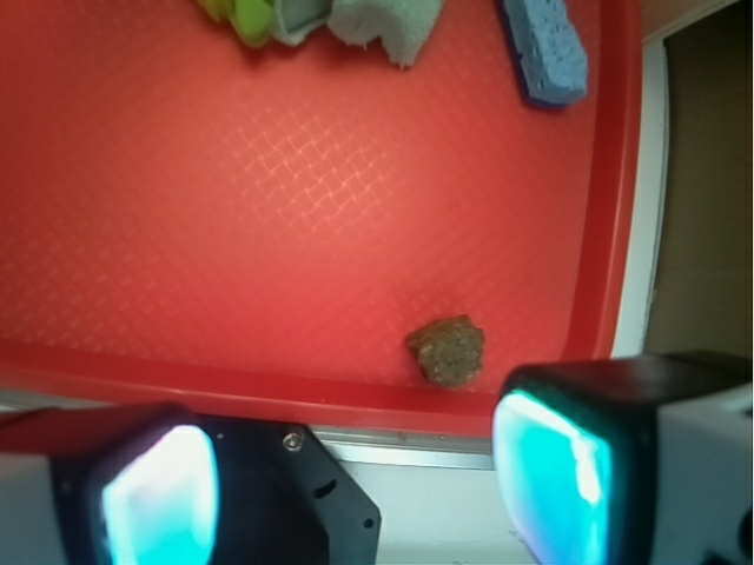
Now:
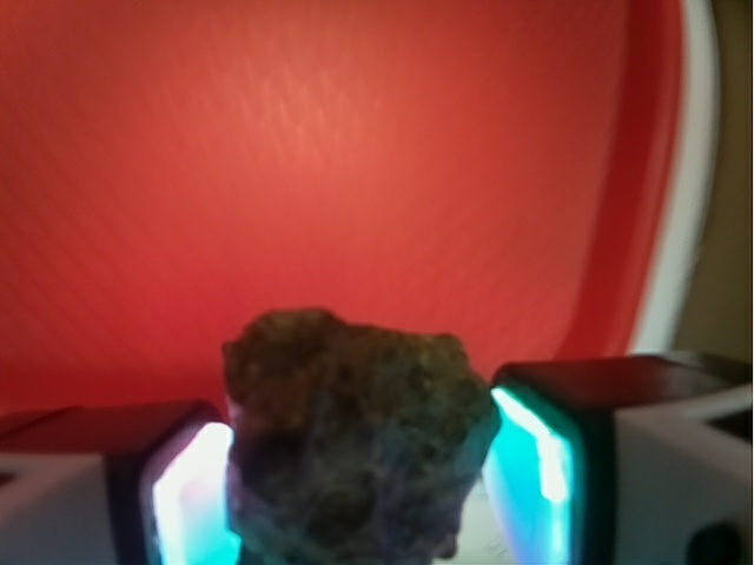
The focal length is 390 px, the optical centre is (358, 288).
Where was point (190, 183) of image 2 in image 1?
[309, 224]
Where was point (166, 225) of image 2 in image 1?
[292, 252]
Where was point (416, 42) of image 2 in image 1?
[457, 132]
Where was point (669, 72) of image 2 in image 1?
[629, 145]
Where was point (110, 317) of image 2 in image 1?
[248, 315]
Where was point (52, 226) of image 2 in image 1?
[212, 252]
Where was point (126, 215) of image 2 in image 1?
[265, 245]
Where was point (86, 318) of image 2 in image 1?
[231, 316]
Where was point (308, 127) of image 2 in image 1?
[387, 188]
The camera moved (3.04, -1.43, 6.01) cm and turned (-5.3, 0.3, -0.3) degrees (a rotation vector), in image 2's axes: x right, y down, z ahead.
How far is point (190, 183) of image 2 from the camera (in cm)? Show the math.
Match in image 1: (309, 224)
Lens distortion: small
With the camera's turn undone = (309, 224) rotated by (5.3, -0.3, 0.3) degrees = (306, 186)
Disparity in x = 306 − 190 = 116 px
Pixels from centre = 306 − 358 = -52 px
Depth = (focal length × move right − pixels from centre × move ahead) / disparity = (390 × 3.04 − (-52) × 6.01) / 116 = (1185.6 − (-312.52)) / 116 = 1498.12 / 116 = 12.9 cm
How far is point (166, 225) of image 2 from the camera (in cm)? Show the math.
Match in image 1: (292, 252)
Lens distortion: small
With the camera's turn undone = (292, 252) rotated by (5.3, -0.3, 0.3) degrees = (289, 215)
Disparity in x = 289 − 166 = 123 px
Pixels from centre = 289 − 358 = -69 px
Depth = (focal length × move right − pixels from centre × move ahead) / disparity = (390 × 3.04 − (-69) × 6.01) / 123 = (1185.6 − (-414.69)) / 123 = 1600.29 / 123 = 13.0 cm
